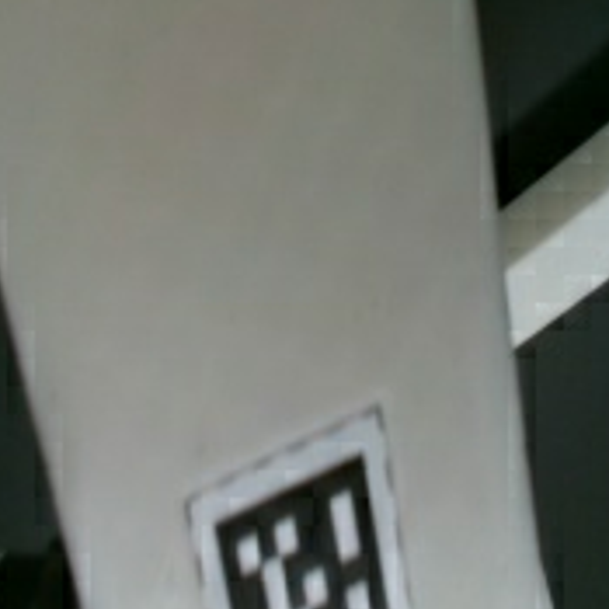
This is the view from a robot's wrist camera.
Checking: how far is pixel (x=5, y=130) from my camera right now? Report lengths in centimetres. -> 6.1 cm, roughly.
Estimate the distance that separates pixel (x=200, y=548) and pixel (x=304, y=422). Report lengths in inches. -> Around 0.6 in.
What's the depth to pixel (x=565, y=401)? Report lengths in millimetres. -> The depth is 261 mm.
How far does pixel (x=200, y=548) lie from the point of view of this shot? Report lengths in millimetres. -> Its depth is about 69 mm.
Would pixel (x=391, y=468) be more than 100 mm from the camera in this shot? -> No.
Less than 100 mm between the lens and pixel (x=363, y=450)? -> Yes.
